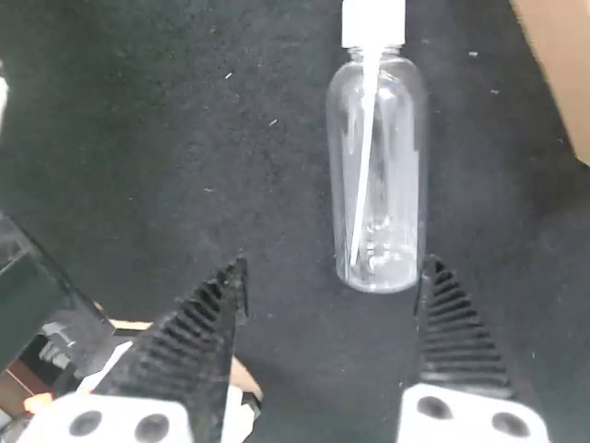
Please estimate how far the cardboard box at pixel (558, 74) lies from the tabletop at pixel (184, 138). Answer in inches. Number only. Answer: 6.6
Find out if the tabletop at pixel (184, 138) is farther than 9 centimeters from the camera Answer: yes
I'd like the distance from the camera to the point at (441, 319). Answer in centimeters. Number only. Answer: 9.9
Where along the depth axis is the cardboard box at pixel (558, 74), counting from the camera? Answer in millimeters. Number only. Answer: 174
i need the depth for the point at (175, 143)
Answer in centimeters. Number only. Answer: 20.4
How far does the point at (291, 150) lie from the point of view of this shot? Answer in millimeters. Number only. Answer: 204
